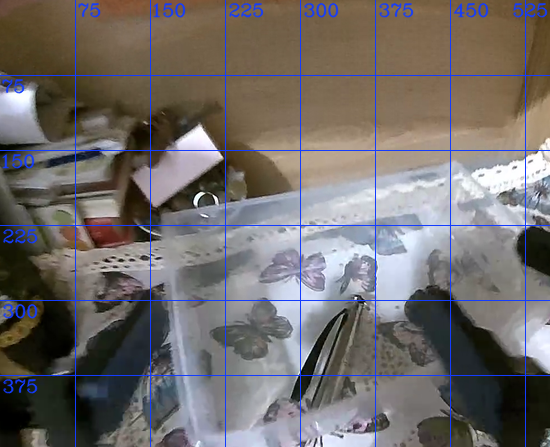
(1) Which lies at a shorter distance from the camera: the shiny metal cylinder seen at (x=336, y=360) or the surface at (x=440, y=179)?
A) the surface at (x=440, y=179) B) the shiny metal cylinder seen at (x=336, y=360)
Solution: B)
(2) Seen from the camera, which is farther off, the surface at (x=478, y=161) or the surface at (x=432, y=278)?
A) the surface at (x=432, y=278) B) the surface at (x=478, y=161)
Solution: B)
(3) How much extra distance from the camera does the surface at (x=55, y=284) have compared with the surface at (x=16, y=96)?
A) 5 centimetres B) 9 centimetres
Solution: B)
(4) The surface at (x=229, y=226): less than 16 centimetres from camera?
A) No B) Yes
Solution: A)
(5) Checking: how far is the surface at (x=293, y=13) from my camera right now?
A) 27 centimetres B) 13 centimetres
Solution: A)
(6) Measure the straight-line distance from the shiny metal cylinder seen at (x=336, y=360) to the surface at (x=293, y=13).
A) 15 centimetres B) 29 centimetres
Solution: B)
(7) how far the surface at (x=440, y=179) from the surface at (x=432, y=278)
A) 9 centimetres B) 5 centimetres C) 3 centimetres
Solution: A)
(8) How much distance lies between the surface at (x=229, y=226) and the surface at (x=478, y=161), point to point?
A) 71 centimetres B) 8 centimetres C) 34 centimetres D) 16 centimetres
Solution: C)
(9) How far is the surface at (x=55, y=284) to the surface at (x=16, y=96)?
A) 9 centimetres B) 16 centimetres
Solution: B)
